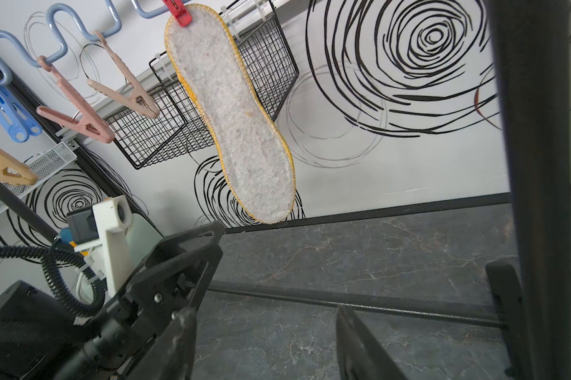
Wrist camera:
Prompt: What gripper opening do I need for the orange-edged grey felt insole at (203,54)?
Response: A gripper closing on the orange-edged grey felt insole at (203,54) needs an opening of about 56 millimeters.

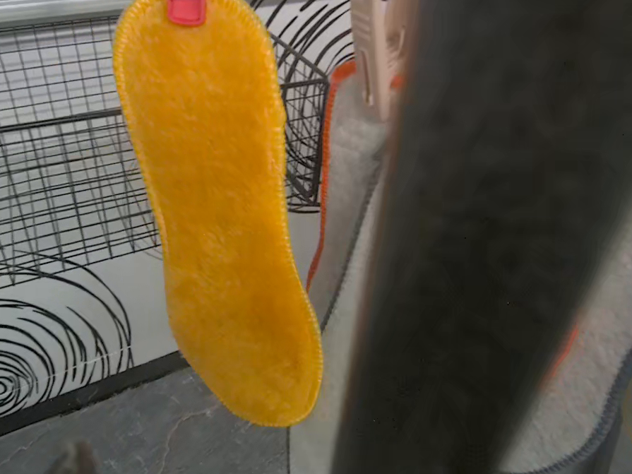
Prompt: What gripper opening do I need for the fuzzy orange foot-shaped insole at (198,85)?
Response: A gripper closing on the fuzzy orange foot-shaped insole at (198,85) needs an opening of about 56 millimeters.

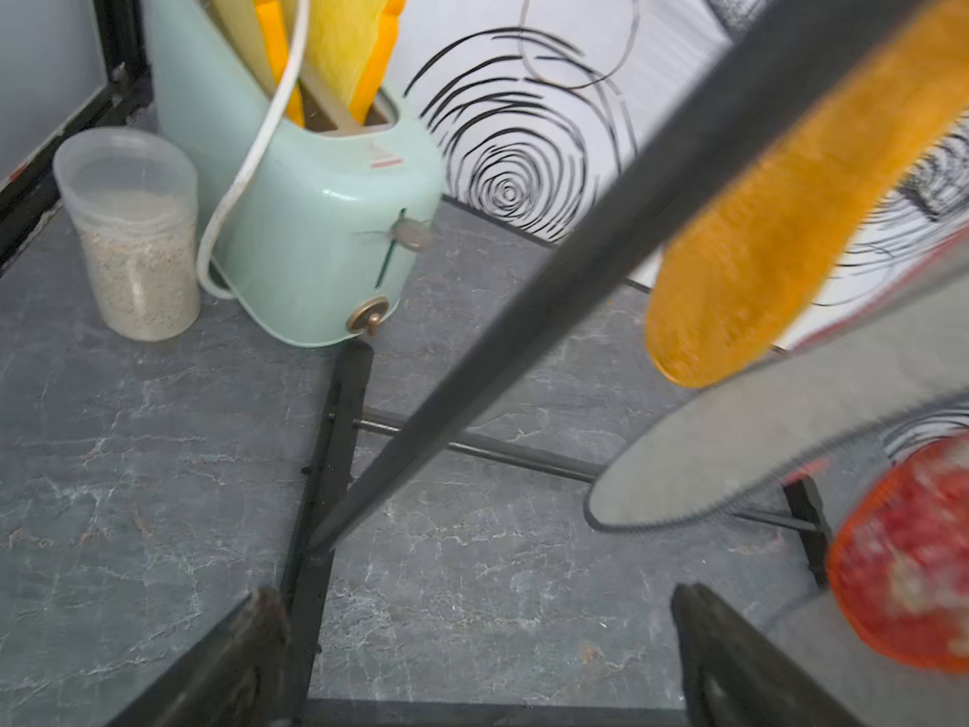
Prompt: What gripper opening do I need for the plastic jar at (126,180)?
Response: A gripper closing on the plastic jar at (126,180) needs an opening of about 65 millimeters.

